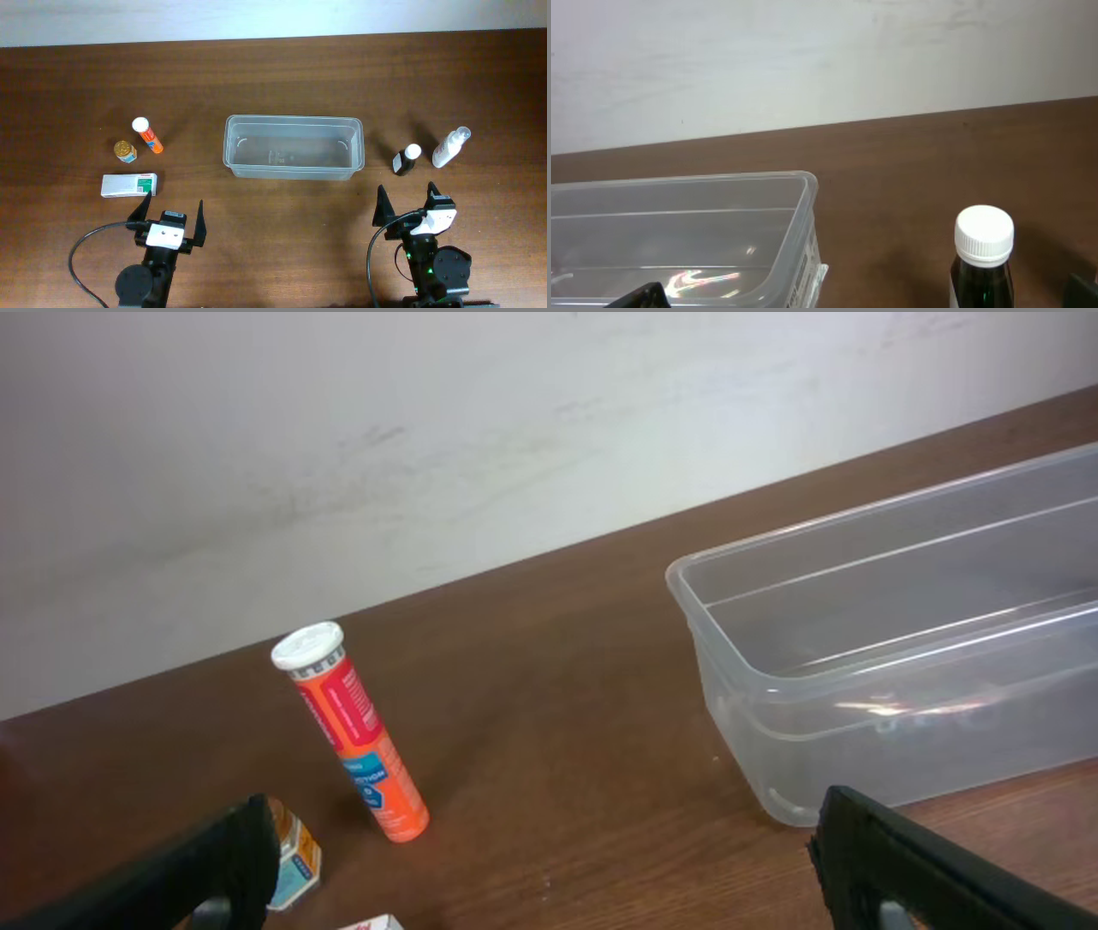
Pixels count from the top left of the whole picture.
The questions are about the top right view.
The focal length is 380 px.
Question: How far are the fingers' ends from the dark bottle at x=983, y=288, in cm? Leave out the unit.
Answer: 13.4

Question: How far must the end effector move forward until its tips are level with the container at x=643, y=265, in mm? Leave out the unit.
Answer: 224

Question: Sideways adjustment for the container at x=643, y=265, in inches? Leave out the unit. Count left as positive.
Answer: +8.1

